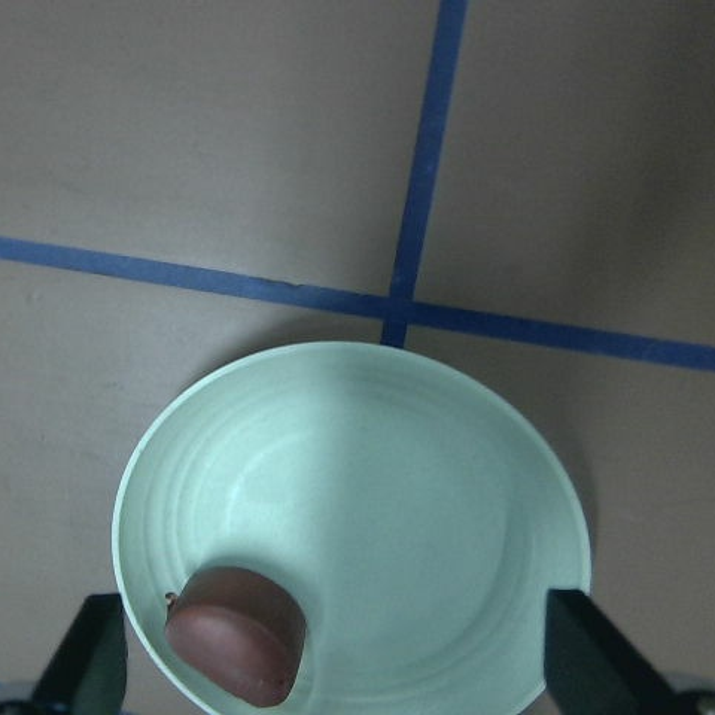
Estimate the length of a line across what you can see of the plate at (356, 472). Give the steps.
Physical size ≈ 19.4 cm
Edge pixels: (113, 528), (586, 528)
Size in pixels = 586 − 113 = 473 px
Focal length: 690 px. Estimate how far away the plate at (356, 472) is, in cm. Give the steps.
Distance = focal length × physical size / size in pixels = 690 × 19.4 / 473 = 28.3 cm
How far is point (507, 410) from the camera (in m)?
0.26
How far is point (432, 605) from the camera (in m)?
0.31
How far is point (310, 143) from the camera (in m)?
0.27
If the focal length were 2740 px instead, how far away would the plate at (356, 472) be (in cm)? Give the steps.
Distance = focal length × physical size / size in pixels = 2740 × 19.4 / 473 = 112.4 cm
